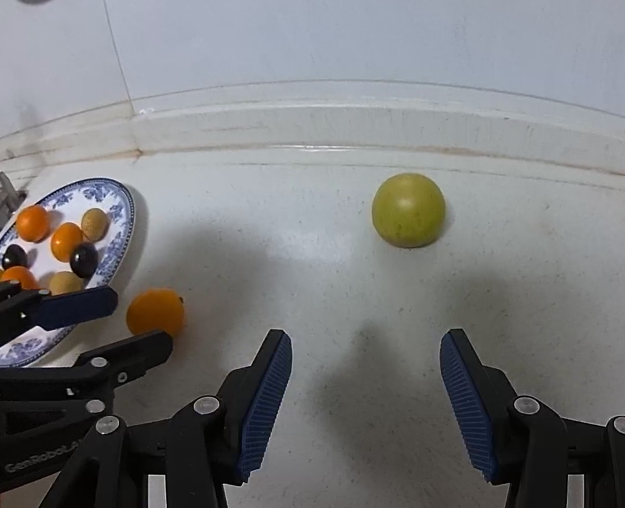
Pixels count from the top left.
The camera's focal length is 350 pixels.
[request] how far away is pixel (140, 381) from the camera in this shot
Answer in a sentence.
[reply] Looking through the camera, pixel (140, 381) is about 0.187m away.
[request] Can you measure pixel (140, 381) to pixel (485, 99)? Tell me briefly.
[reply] Straight-line distance, pixel (140, 381) to pixel (485, 99): 0.340m.
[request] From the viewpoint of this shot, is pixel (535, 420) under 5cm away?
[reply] No.
